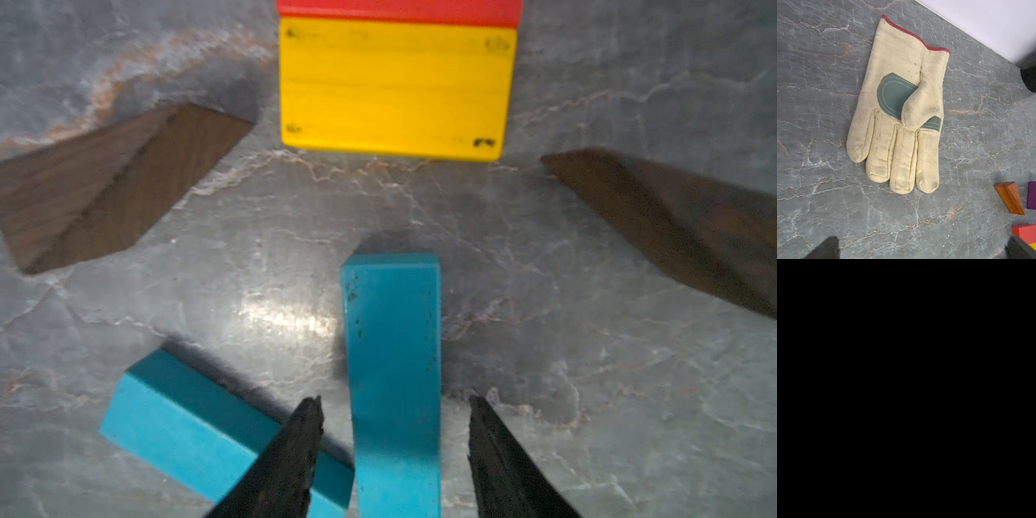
alignment move for the glove seen at column 897, row 118? Tell me briefly.
=> 32 millimetres left and 12 millimetres up, then it's aligned.
How far ahead of your fingertips is the glove seen at column 897, row 118, counting only the way the gripper faces? Tell me briefly.
=> About 183 millimetres along the axis.
